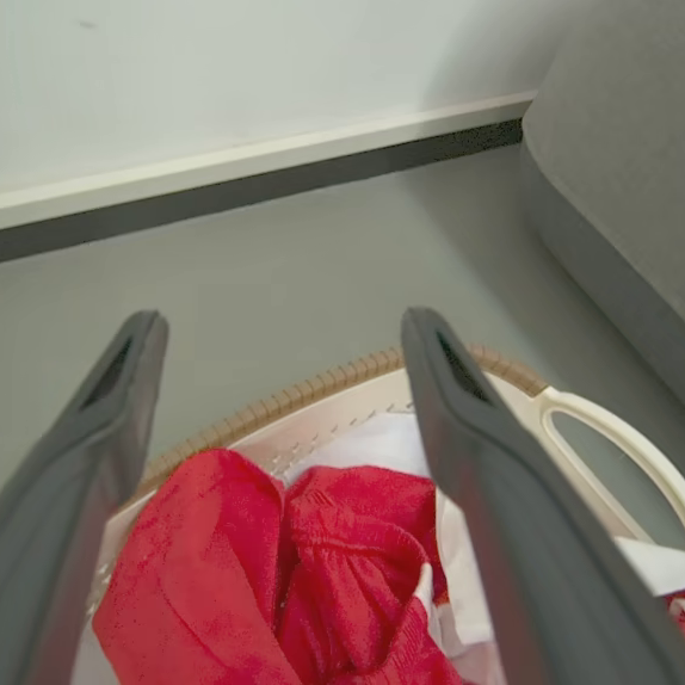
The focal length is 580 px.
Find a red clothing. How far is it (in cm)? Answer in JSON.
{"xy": [273, 593], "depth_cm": 25.9}
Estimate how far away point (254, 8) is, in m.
0.42
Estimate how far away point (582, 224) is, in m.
0.48
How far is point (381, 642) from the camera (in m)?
0.25
